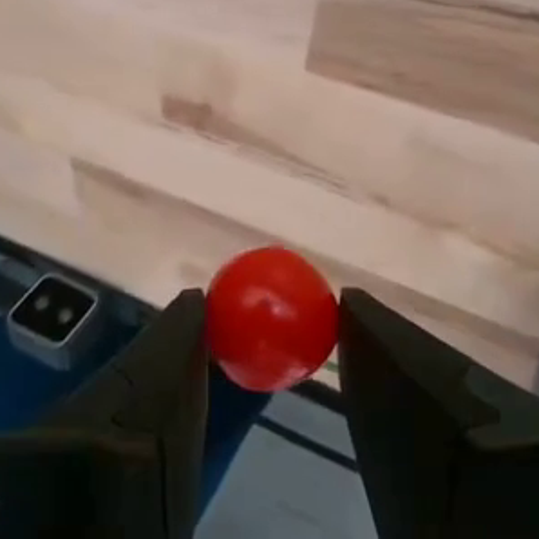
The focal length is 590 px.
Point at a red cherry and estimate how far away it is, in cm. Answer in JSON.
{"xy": [274, 315], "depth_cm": 10.0}
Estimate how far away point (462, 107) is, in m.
0.20
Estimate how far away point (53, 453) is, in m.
0.04
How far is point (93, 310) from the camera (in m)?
0.35
